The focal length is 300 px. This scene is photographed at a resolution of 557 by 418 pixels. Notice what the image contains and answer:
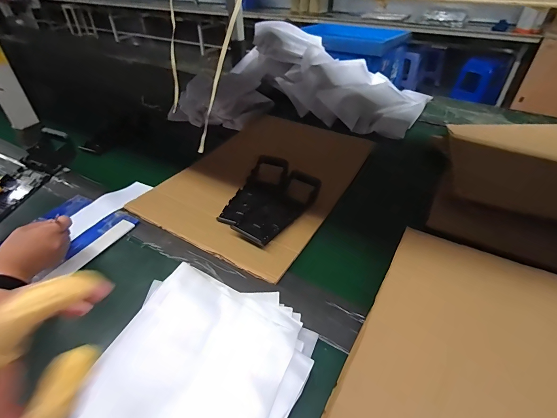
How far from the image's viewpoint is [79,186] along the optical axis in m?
0.752

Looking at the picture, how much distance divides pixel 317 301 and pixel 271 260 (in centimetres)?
11.7

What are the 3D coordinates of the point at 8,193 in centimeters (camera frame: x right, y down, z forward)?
(-52.7, -3.0, 58.7)

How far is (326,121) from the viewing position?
101.2 centimetres

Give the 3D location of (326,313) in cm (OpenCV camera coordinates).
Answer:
(7.2, 15.6, 44.9)

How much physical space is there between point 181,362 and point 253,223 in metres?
0.279

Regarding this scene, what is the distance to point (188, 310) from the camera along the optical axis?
0.385 meters

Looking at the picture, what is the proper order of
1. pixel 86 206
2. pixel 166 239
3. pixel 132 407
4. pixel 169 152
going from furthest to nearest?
1. pixel 169 152
2. pixel 86 206
3. pixel 166 239
4. pixel 132 407

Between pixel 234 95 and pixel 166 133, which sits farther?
pixel 166 133

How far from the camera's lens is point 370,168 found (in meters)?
1.026

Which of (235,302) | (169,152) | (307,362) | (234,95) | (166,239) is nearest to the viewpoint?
(307,362)

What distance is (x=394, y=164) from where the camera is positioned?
979 mm

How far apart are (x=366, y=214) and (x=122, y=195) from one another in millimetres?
764

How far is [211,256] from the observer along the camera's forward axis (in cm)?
54.8

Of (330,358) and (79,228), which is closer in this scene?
(330,358)

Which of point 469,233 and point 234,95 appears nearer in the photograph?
point 469,233

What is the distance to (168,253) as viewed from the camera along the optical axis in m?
0.558

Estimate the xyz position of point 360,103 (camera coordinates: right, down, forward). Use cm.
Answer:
(26.7, -34.4, 97.9)

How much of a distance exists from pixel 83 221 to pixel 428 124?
3.518 ft

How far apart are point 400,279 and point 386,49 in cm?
164.2

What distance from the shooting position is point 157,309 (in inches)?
14.76

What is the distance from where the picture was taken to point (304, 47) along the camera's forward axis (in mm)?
1089

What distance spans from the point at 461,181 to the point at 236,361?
570 mm
